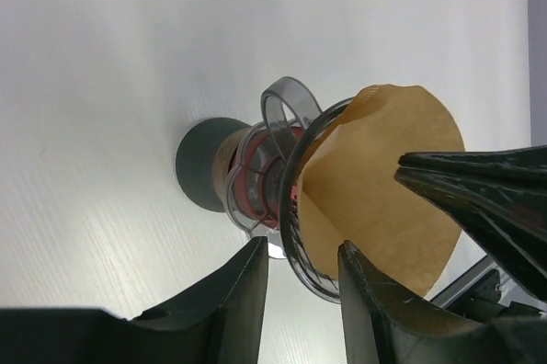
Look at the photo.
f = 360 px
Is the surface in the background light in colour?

Yes, it is white.

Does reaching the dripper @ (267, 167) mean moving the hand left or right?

Left

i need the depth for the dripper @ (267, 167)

20.2 centimetres

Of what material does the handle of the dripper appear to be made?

The handle appears to be made of clear plastic.

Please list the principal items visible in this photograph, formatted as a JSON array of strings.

["coffee dripper", "paper filter", "container beneath the dripper", "white surface", "black gripper fingers", "glossy black pointed object"]

